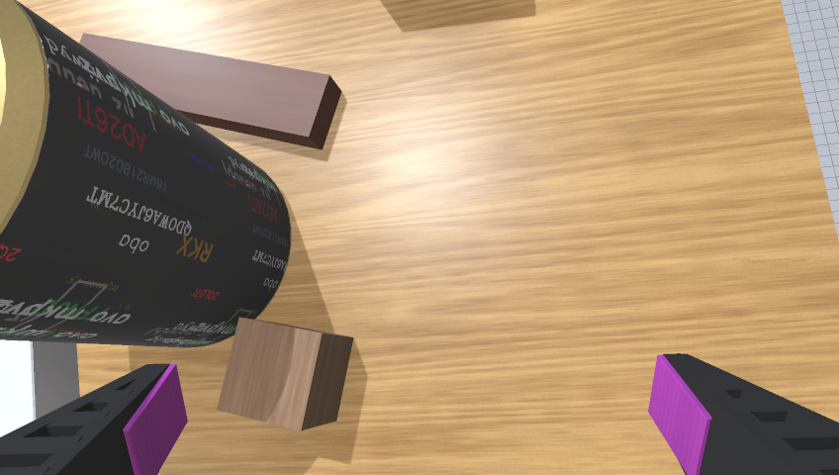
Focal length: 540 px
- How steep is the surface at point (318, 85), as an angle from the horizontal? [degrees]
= 0
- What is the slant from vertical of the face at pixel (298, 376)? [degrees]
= 90
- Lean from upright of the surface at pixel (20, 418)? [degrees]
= 90
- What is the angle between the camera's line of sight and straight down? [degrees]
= 18
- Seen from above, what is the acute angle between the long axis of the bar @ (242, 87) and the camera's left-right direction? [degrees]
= 17
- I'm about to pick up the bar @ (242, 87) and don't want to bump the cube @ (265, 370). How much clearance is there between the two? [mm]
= 66
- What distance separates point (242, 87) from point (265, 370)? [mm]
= 107
